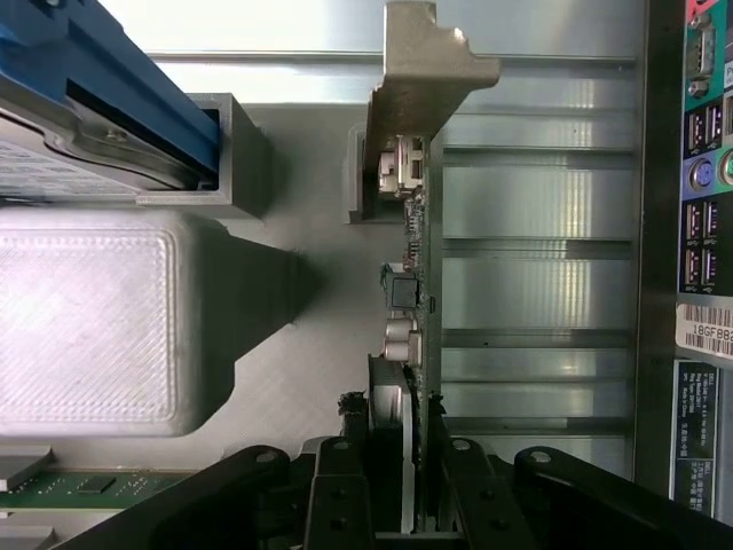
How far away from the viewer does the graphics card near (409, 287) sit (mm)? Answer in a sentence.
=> That's 129 millimeters.
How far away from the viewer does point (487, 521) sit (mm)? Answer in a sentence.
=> That's 76 millimeters.
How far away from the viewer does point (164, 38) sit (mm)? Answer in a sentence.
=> That's 196 millimeters.
